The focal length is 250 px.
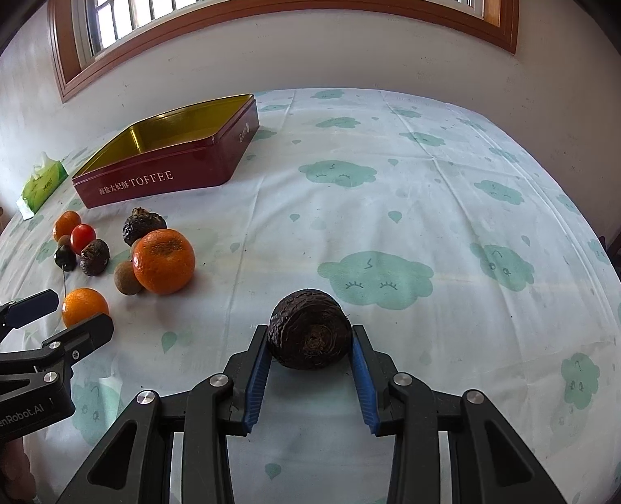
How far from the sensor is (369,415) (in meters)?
0.07

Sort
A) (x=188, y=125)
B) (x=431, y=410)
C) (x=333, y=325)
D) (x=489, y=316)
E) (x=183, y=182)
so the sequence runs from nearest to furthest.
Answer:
(x=431, y=410)
(x=333, y=325)
(x=489, y=316)
(x=183, y=182)
(x=188, y=125)

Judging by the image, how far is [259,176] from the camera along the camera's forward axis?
231 mm

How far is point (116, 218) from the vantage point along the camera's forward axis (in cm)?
21.1

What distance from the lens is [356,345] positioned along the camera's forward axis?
100 mm

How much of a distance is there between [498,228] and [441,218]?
6.2cm

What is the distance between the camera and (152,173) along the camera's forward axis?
21.0cm

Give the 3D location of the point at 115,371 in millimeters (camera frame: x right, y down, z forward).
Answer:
(-124, 72, 109)

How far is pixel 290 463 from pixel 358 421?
38 mm

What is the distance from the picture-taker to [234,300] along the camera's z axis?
0.14m

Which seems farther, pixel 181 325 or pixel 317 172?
pixel 317 172

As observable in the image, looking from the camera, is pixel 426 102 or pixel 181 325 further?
pixel 426 102

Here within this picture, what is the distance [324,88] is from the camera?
0.46 m

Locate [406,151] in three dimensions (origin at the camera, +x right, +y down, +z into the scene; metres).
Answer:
(0.112, -0.120, 0.264)

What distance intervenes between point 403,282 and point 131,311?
7.19 inches

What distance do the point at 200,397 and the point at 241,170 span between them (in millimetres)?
225

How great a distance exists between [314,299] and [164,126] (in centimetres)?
40.4

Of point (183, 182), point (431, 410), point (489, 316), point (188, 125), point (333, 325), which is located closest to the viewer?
point (431, 410)

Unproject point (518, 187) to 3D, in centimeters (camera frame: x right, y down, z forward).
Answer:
(26.1, -8.6, 22.8)

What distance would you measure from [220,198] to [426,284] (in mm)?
181

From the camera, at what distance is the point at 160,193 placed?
0.753 feet

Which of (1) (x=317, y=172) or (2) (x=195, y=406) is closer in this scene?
(2) (x=195, y=406)

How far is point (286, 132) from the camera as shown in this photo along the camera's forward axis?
30.4 cm
